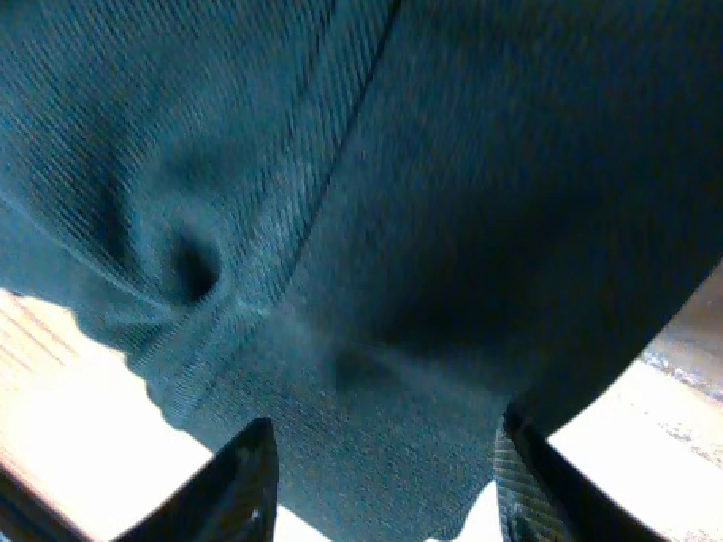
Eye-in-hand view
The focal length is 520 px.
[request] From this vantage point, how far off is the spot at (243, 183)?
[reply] 12.6 centimetres.
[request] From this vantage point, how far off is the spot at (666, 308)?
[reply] 9.9 centimetres.
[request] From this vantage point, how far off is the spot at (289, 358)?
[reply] 14.0 centimetres.
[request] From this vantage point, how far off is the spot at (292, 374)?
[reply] 14.1 centimetres.
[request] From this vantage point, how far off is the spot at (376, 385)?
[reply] 13.2 centimetres.
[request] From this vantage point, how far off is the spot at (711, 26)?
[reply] 7.8 centimetres.
